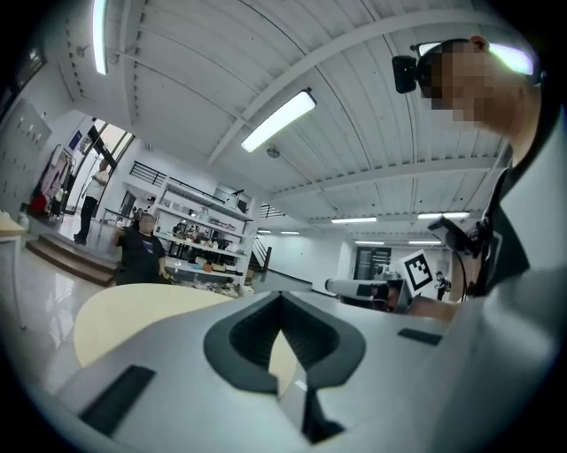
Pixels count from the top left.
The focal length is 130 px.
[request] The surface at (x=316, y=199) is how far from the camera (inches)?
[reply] 139 inches
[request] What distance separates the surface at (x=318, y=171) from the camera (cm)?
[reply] 242 centimetres
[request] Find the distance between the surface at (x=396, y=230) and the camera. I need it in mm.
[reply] 4057 millimetres
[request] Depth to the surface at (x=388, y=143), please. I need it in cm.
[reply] 138 centimetres
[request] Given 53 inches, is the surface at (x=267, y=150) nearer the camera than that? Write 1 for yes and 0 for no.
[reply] 0
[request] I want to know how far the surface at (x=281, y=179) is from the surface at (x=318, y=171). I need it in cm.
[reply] 93 centimetres
